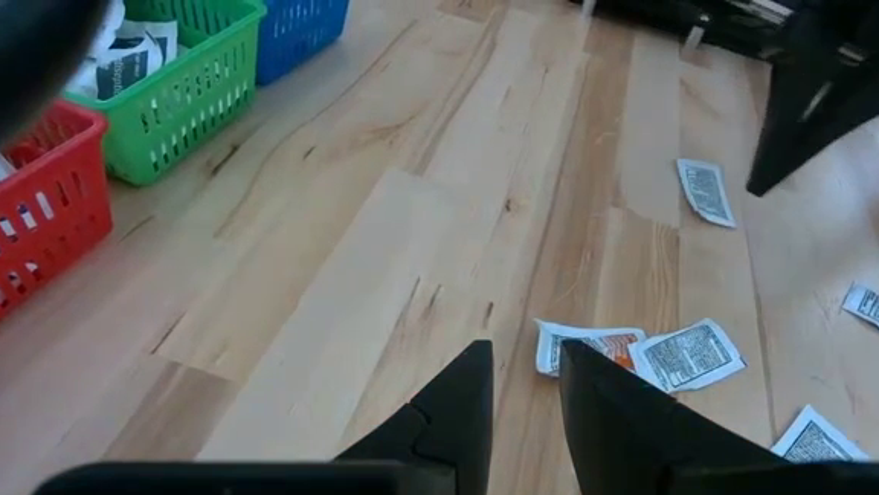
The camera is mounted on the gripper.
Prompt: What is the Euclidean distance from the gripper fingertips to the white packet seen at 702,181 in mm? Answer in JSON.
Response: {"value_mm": 275}

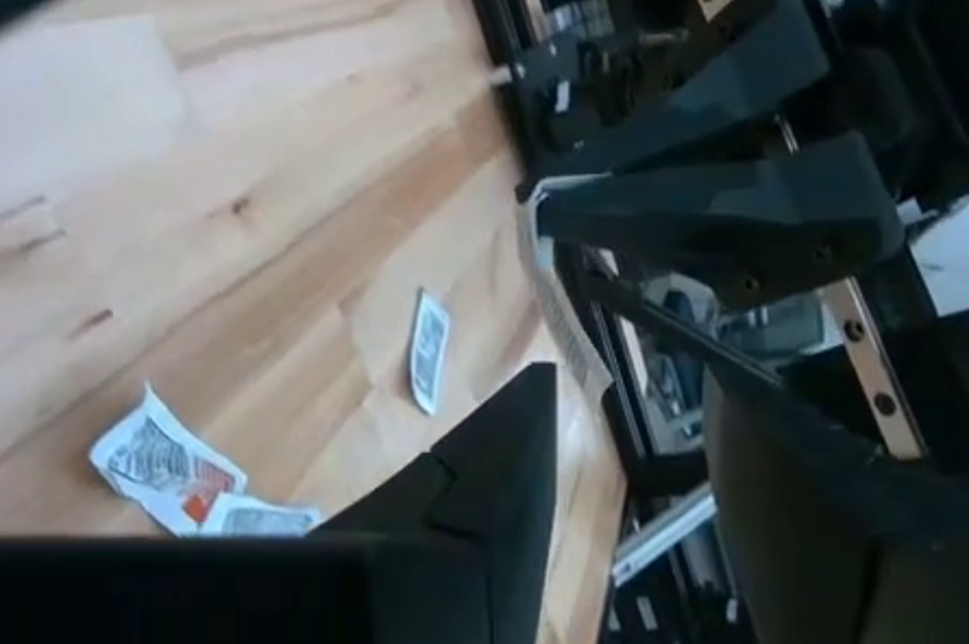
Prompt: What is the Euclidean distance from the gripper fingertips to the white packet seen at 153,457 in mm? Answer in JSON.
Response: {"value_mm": 176}

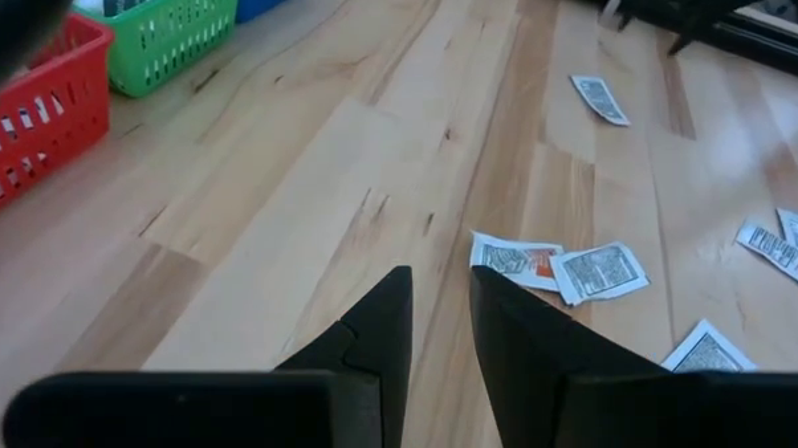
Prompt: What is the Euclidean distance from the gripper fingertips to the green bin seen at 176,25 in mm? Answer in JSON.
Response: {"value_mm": 224}

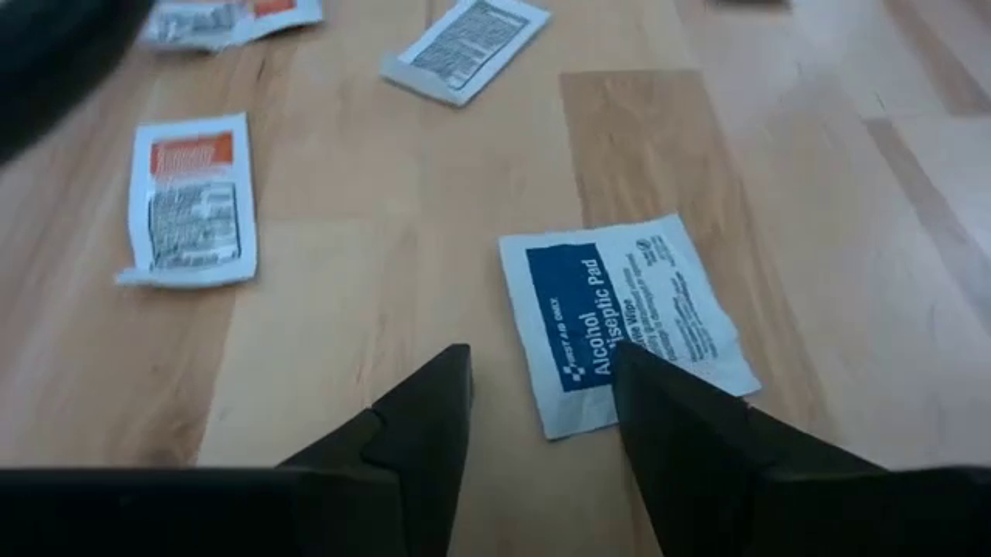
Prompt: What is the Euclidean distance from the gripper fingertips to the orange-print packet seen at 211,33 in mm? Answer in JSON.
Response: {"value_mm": 139}

